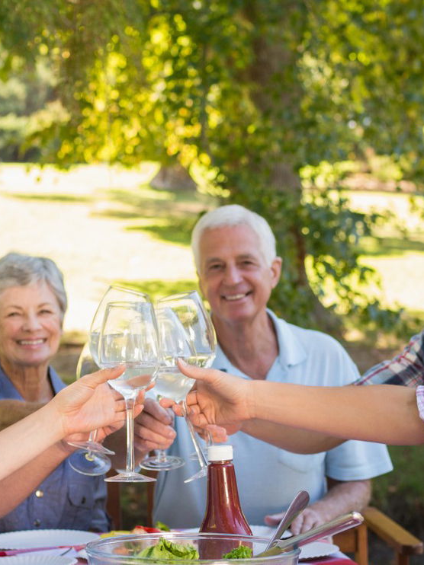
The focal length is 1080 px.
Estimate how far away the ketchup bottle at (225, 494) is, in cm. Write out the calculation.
Endpoints: (220, 445), (220, 557)
Actual size ≈ 26.5 cm
Size in the image = 557 - 445 = 112 px
Distance from the camera = focal length · actual size / size in the image = 1080 · 26.5 / 112 = 255.5 cm
